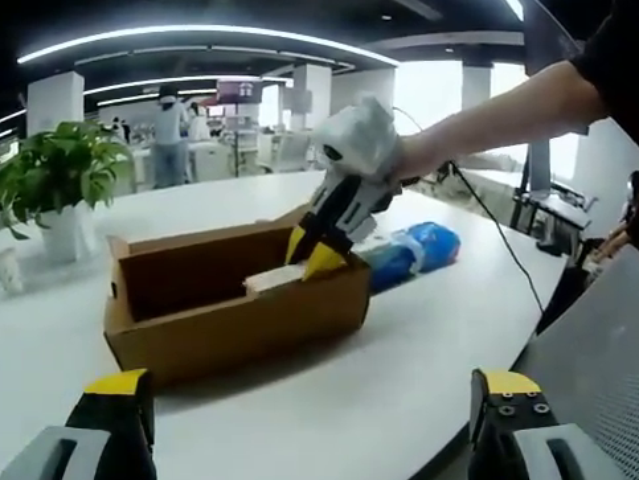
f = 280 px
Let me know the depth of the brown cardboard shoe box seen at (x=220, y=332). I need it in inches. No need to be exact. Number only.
9
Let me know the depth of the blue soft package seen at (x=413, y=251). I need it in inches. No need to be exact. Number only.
18
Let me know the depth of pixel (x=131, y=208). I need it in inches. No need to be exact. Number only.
31
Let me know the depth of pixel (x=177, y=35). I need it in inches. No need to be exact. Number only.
133
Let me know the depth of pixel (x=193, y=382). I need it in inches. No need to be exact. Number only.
10
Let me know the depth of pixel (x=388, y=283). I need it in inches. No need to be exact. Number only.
18
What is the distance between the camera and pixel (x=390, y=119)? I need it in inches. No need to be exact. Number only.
10
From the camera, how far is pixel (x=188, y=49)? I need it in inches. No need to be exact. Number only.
157
